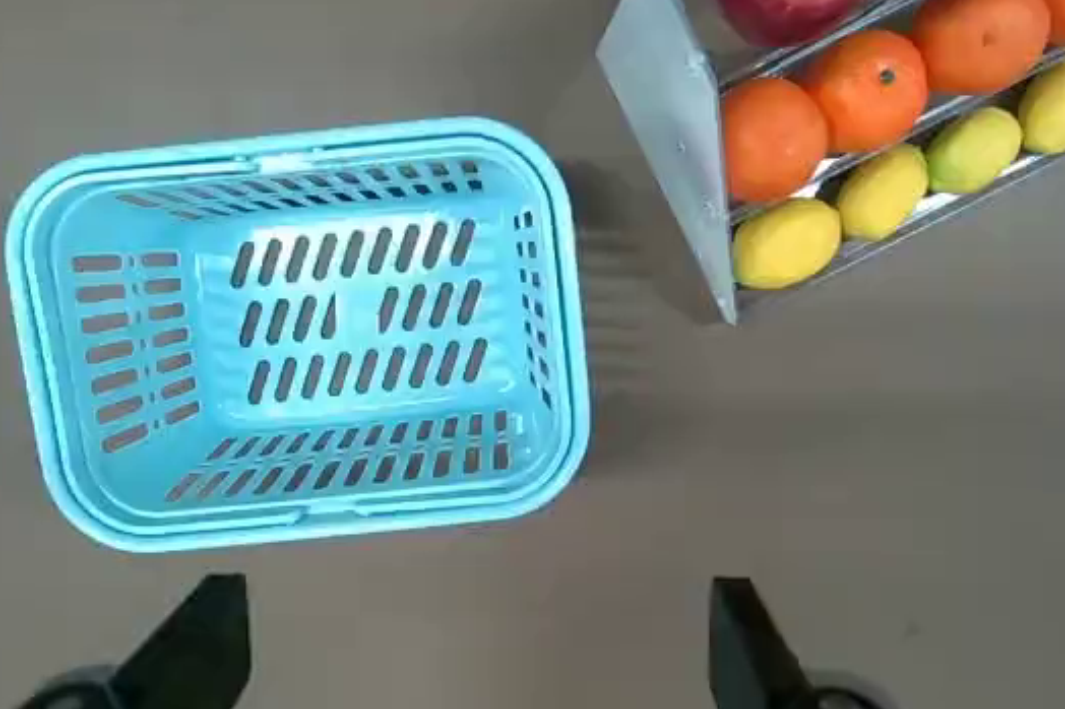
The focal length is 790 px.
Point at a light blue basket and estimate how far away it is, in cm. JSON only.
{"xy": [299, 334], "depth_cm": 62.9}
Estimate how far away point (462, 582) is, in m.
0.653
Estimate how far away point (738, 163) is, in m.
0.466
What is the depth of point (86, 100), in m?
0.604
